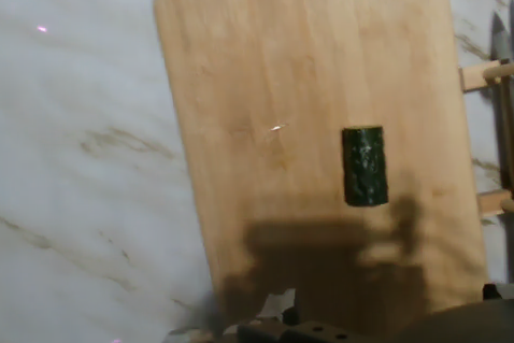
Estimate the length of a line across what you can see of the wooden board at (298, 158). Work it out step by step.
Real size ≈ 23.3 cm
Opposite edges: (191, 174), (466, 134)
Size in the image = √((466 − 191)² + (174 − 134)²) = 278 px
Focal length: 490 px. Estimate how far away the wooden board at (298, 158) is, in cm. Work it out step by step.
Depth = focal length × real size ÷ size in the image = 490 × 23.3 ÷ 278 = 41.1 cm
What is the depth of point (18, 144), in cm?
39.6
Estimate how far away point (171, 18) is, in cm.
38.2
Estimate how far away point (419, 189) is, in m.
0.42
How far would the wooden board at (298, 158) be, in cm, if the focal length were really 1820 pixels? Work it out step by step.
Depth = focal length × real size ÷ size in the image = 1820 × 23.3 ÷ 278 = 152.5 cm
